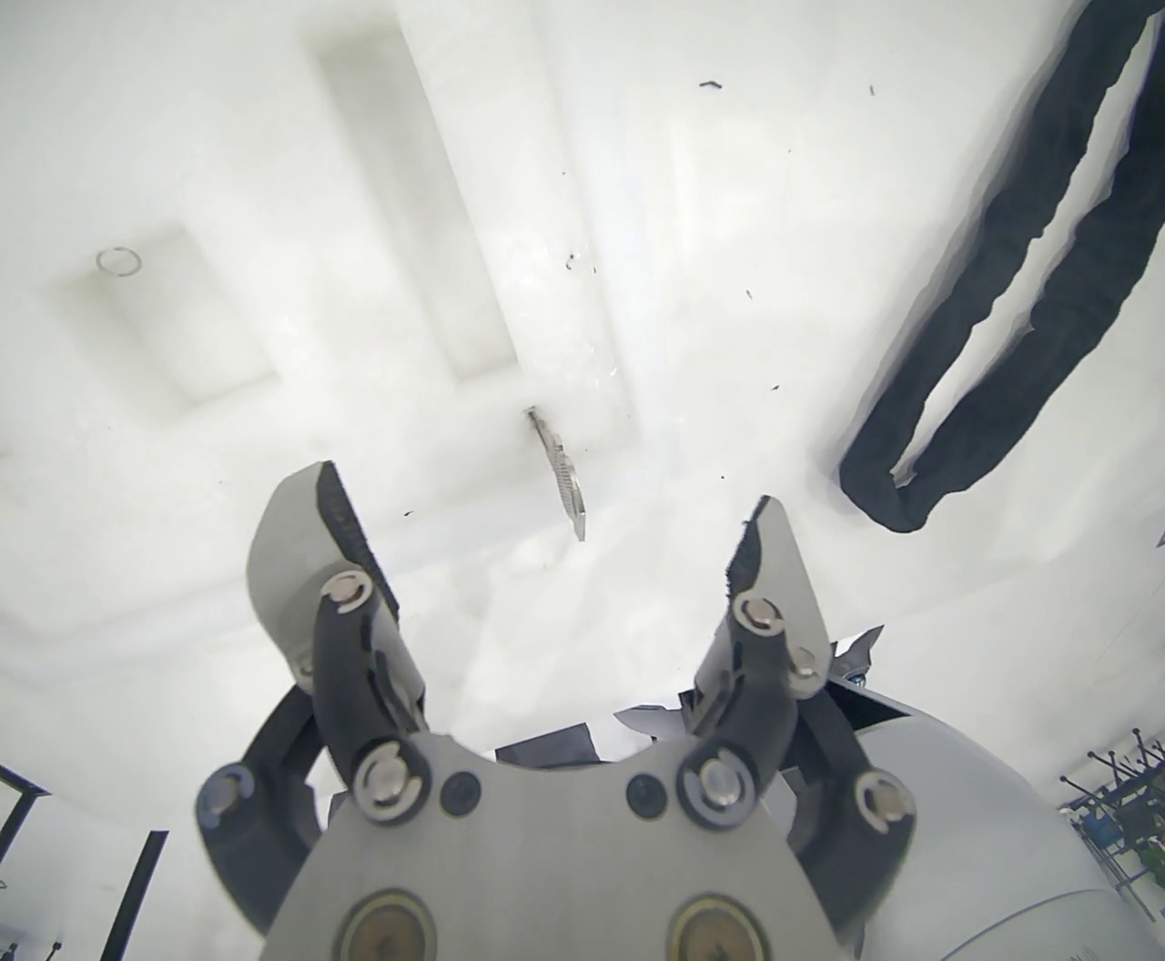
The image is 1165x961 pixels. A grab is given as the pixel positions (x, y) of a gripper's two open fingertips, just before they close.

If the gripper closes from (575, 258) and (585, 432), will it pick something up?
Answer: No

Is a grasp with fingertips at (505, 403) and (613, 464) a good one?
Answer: Yes

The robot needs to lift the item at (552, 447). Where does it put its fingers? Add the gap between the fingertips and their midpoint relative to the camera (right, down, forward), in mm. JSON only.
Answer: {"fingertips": [[530, 480], [595, 456]], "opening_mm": 29, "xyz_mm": [2, -8, 182]}

